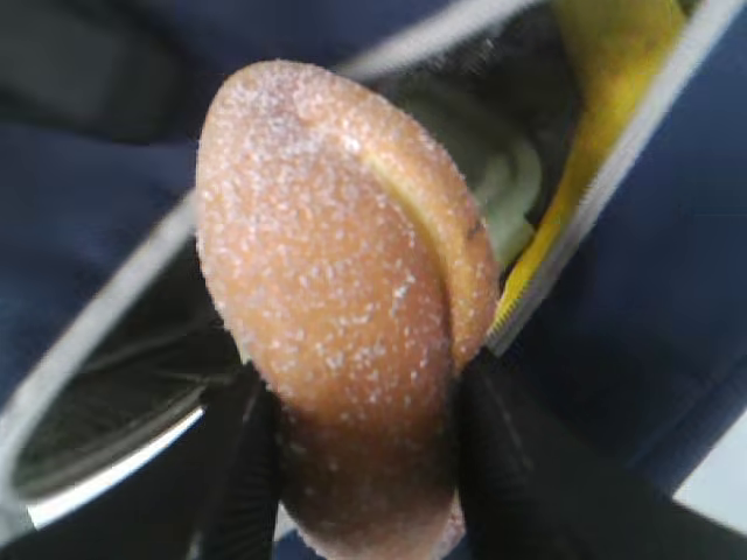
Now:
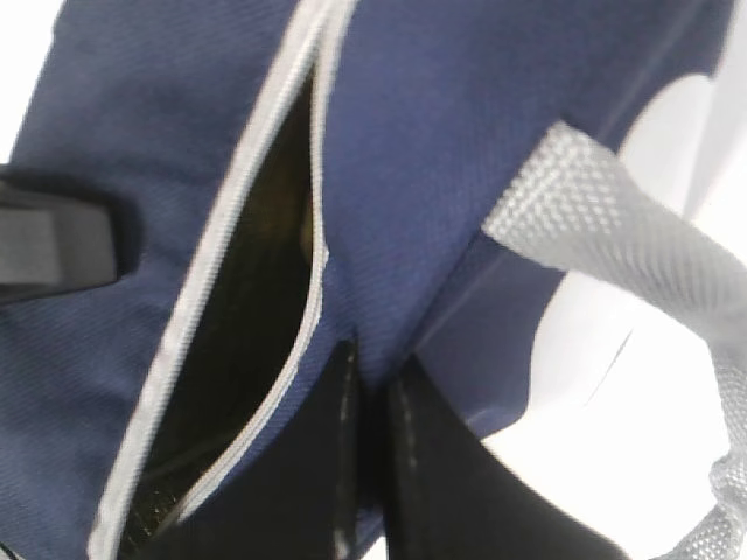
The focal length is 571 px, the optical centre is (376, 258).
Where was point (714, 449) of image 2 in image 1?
out of view
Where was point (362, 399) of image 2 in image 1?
on the gripper
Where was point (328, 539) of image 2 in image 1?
on the gripper
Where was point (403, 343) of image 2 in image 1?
moved
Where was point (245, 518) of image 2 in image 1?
on the gripper
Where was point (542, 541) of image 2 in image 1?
on the gripper
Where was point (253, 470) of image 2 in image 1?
on the gripper
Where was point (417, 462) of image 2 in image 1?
on the gripper
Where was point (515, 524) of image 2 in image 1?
on the gripper
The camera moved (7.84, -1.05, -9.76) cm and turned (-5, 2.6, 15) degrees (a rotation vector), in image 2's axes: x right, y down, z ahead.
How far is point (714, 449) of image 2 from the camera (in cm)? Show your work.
Match in image 1: out of view, so can't triangulate
Estimated depth ≈ 29.7 cm
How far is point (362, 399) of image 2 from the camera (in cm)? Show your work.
Match in image 1: it moves with the camera, so can't triangulate
Estimated depth ≈ 10.0 cm
